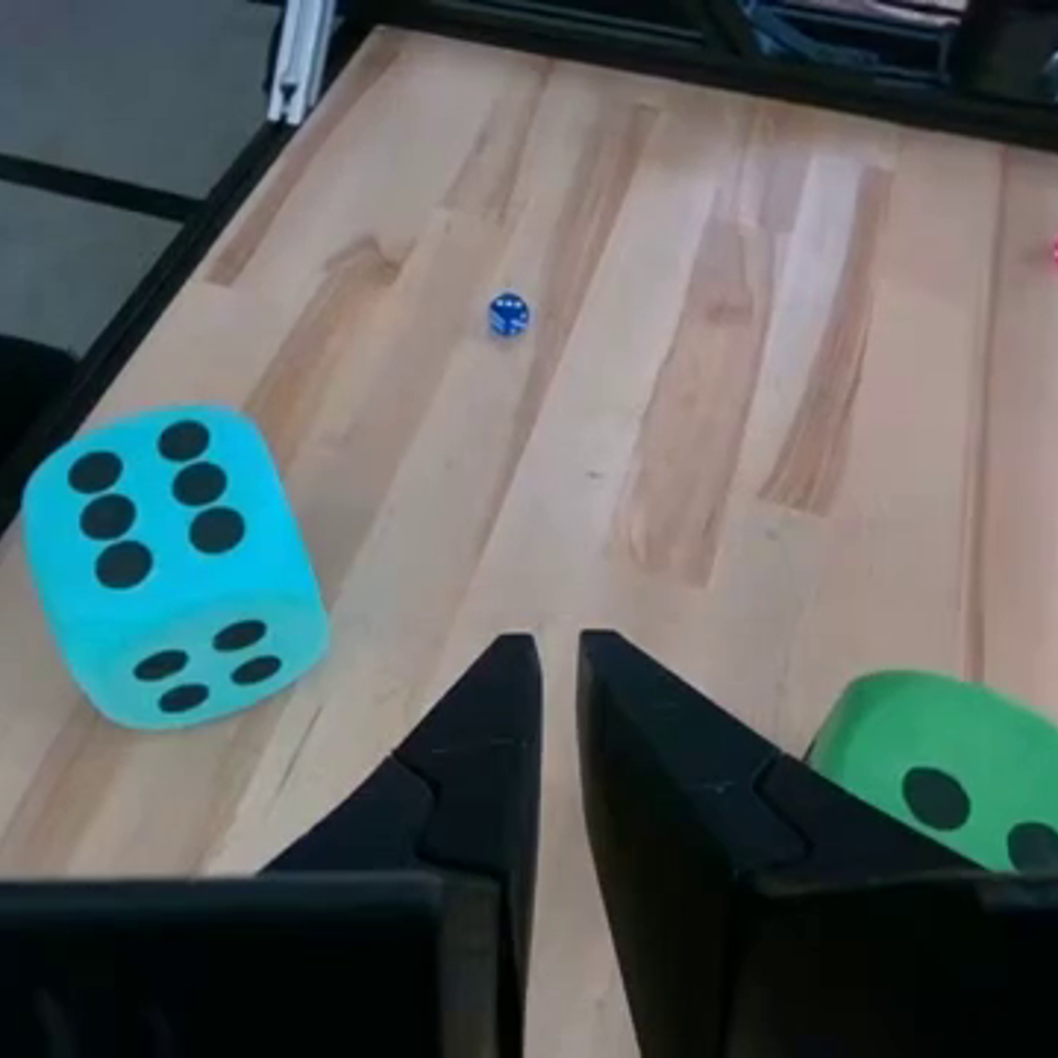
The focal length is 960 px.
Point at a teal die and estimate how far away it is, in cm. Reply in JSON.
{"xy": [168, 553], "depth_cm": 28.7}
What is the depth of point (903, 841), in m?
0.063
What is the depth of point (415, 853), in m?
0.061
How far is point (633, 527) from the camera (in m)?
0.385
